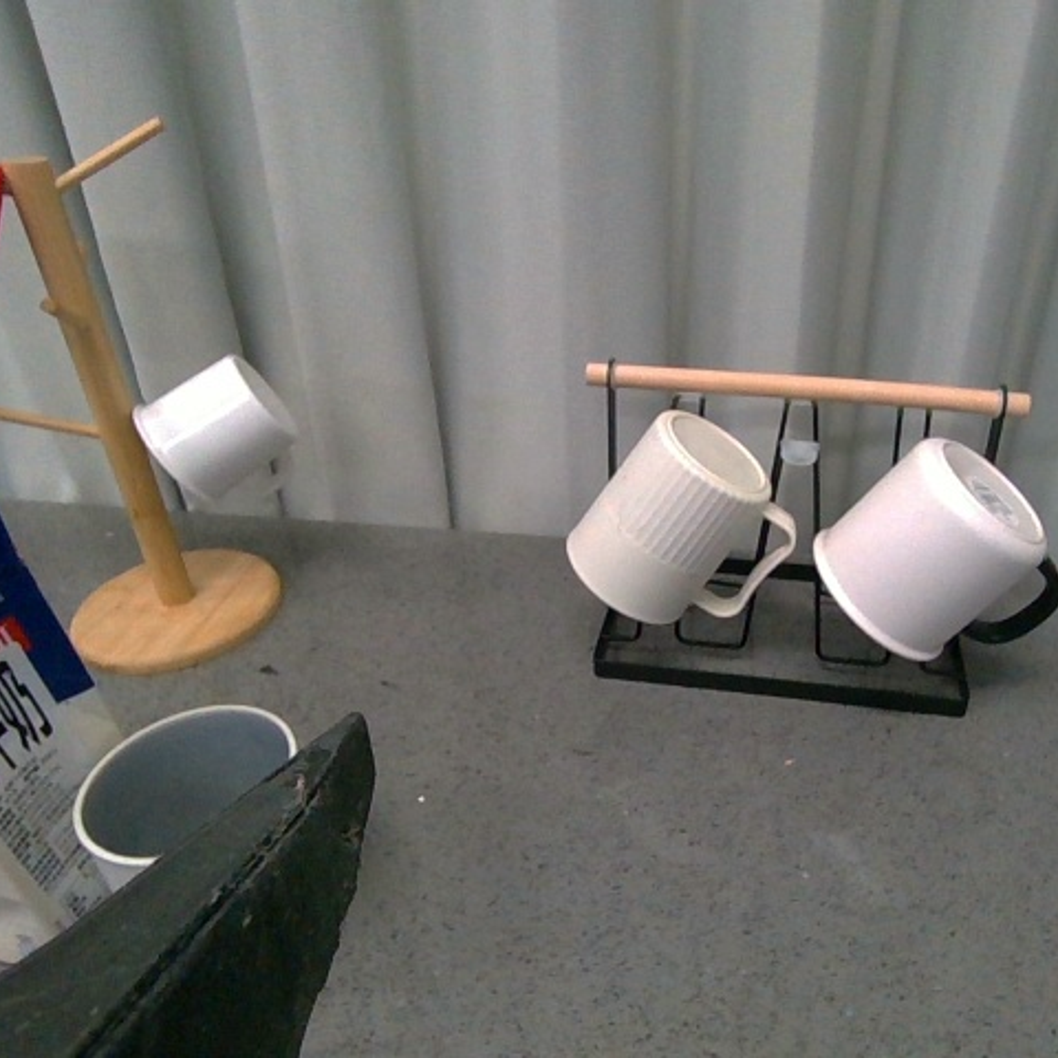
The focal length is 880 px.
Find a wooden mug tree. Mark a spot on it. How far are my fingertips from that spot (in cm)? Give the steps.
Where the fingertips would meet: pixel (714, 736), depth ~ 10.0 cm
Wooden mug tree: pixel (181, 607), depth ~ 58.9 cm
Ahead = object depth - fingertip depth = 58.9 - 10.0 = 48.9 cm
Right of the fingertips ~ -32.1 cm
Down from the fingertips ~ 2.3 cm
Total distance = sqrt(ahead**2 + right**2 + down**2) = sqrt(48.9**2 + (-32.1)**2 + 2.3**2) = 58.5 cm
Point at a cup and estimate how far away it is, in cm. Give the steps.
Position in the image: (691, 490)
Edges: (623, 614), (748, 452)
Apparent size = sqrt((748 - 623)**2 + (614 - 452)**2) = 205 px
True size ~ 11.5 cm
Depth = focal length * true size / apparent size = 880 * 11.5 / 205 = 49.4 cm
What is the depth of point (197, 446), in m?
0.517
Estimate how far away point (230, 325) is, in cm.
64.2
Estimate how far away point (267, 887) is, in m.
0.075
